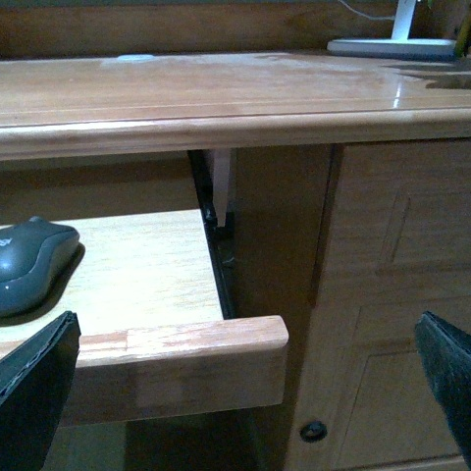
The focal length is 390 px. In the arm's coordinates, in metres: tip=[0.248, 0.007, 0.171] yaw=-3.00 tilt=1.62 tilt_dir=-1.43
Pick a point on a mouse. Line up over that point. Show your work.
Mouse: at (19, 268)
Going straight down, the gripper lands: below the image
Gap right in the image ≈ -0.119 m
Gap up in the image ≈ 0.110 m
Image right, in the arm's axes = (cos(yaw), sin(yaw)) = (cos(-3.00), sin(-3.00)) = (-0.990, -0.141)
Image up, in the arm's axes = (-sin(yaw), cos(yaw)) = (0.141, -0.990)
Move = gap right * image right + gap up * image up = -0.119 * (-0.990, -0.141) + 0.110 * (0.141, -0.990) = (0.133, -0.092) m
Target = tip + move = (0.248, 0.007) + (0.133, -0.092) = (0.381, -0.085) m
Length of the move = sqrt(0.133^2 + (-0.092)^2) = 0.162 m
Already lined up (within 0.02 m)? 0.162 >= 0.02, so no
